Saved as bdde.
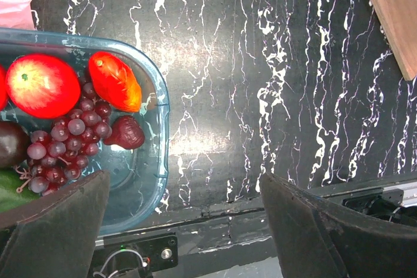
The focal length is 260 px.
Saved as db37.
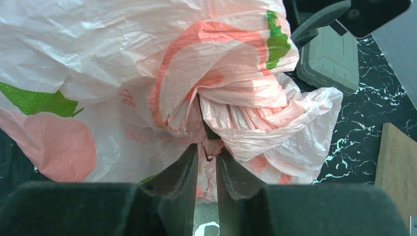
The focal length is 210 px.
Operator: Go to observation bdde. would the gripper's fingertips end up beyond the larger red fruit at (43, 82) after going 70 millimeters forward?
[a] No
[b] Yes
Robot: [a] No
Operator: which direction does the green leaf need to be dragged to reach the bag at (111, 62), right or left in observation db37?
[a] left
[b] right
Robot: [b] right
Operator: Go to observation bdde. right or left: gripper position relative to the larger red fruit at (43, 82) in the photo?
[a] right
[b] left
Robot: [a] right
